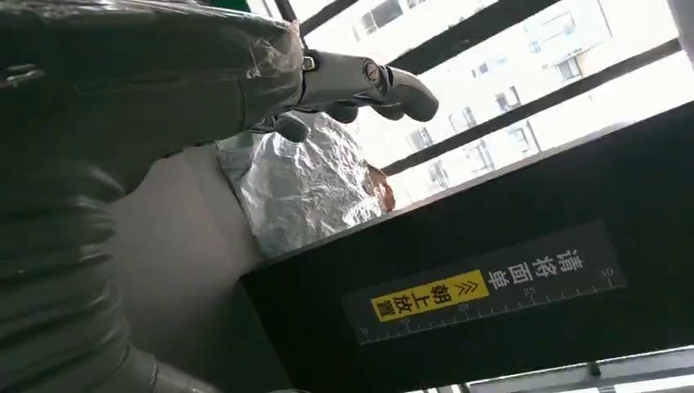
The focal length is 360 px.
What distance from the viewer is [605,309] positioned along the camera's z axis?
0.238 meters

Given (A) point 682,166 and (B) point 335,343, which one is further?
(B) point 335,343

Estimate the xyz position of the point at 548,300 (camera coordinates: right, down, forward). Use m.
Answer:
(0.144, 0.072, 0.249)

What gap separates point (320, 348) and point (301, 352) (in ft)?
0.070

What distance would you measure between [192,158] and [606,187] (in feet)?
1.141

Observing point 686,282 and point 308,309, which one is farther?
point 308,309

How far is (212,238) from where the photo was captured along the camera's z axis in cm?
33.4

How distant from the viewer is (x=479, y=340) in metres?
0.273

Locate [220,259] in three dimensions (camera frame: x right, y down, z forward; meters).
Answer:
(-0.117, 0.056, 0.331)

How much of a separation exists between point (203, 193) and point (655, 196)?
35.6 centimetres

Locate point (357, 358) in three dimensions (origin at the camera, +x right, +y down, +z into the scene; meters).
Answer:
(0.010, 0.141, 0.316)

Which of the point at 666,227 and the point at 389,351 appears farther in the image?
the point at 389,351

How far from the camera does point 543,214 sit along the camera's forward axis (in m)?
0.240

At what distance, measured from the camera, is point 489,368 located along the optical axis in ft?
0.898

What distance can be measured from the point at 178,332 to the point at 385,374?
0.174 metres

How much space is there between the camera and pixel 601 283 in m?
0.236

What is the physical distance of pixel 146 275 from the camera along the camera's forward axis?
0.260 metres

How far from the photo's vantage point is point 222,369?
28.4 cm

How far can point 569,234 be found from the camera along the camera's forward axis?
0.779 feet

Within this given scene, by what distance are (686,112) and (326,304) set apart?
28.2cm

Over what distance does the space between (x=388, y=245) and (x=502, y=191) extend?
0.311 feet
